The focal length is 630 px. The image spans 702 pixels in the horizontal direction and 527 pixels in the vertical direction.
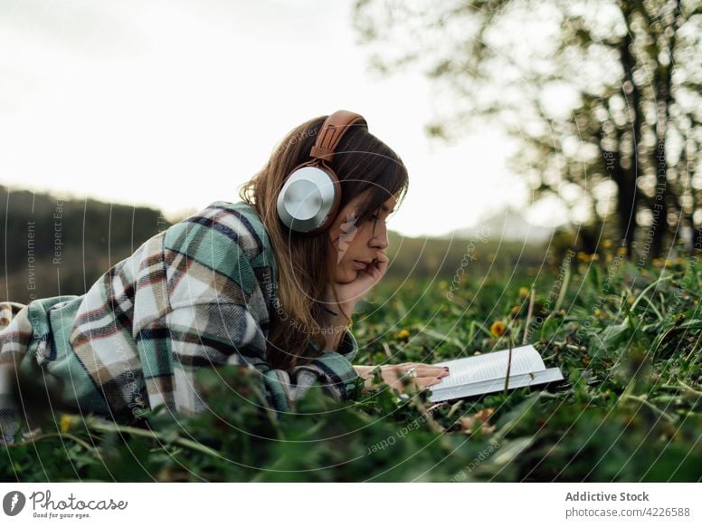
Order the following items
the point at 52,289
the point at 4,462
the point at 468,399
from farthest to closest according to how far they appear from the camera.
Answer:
the point at 52,289 → the point at 468,399 → the point at 4,462

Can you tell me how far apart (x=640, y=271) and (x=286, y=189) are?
997 millimetres

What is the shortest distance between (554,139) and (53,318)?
5.50ft

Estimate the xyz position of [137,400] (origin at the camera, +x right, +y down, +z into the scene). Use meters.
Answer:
(-0.34, 0.22, 1.01)

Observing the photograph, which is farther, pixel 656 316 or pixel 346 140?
pixel 656 316

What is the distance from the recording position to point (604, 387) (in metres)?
1.07

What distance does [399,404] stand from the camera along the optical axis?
101 centimetres

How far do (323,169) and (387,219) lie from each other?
0.20 m

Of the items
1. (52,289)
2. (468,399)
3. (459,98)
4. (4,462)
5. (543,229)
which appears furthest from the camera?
(543,229)

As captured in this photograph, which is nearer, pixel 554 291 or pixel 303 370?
pixel 303 370

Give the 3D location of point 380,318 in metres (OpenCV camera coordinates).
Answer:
(0.10, 0.18, 2.09)

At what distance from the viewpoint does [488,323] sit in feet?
5.44

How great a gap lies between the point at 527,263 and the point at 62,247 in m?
1.72

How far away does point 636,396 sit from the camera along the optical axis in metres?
0.97

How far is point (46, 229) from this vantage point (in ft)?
4.13

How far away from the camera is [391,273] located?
6.71 feet

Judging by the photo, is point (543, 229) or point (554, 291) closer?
point (554, 291)

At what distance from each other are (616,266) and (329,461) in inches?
47.1

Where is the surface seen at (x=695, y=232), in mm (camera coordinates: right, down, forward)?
(967, -88, 1780)

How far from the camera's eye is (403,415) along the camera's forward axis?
1.02 meters

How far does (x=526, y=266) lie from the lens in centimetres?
242

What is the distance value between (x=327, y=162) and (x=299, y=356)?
351 millimetres

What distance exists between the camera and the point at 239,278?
97 centimetres
